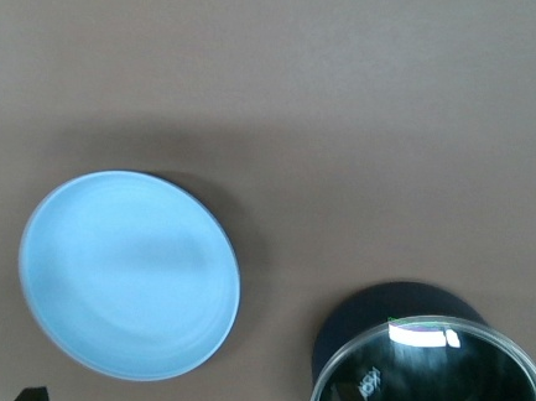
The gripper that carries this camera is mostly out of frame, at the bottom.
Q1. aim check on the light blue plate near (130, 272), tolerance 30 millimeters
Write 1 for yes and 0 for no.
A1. 0

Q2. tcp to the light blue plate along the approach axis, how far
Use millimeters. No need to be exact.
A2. roughly 280 millimeters

